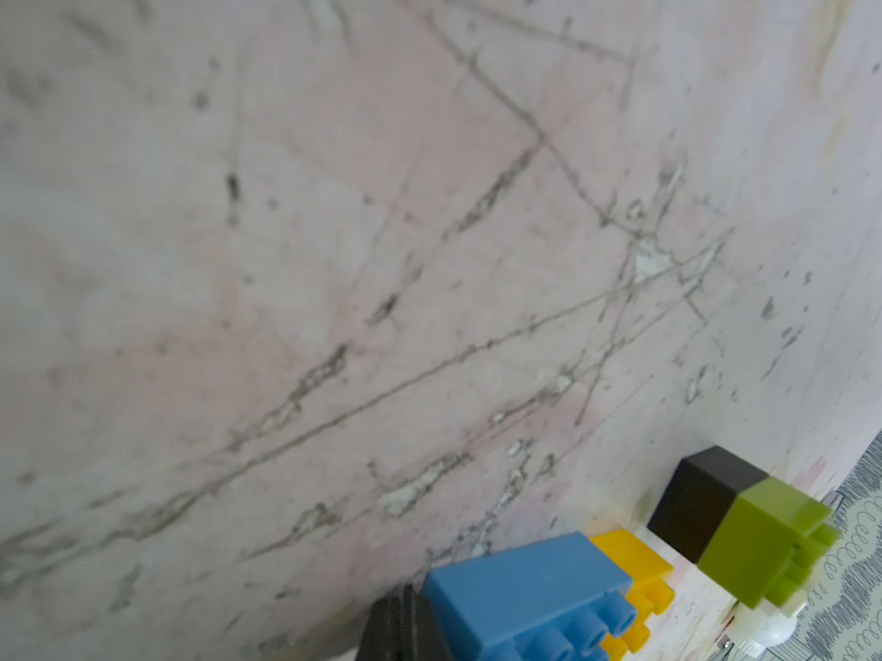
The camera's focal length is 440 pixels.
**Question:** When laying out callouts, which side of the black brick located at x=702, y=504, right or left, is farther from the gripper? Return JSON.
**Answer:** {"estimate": "right"}

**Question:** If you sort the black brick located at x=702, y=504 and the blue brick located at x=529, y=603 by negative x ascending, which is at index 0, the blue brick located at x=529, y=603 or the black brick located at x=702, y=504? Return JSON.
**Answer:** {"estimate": "the black brick"}

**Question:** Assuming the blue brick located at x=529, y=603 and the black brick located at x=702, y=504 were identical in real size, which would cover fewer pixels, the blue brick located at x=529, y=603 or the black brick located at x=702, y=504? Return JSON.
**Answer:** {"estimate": "the black brick"}

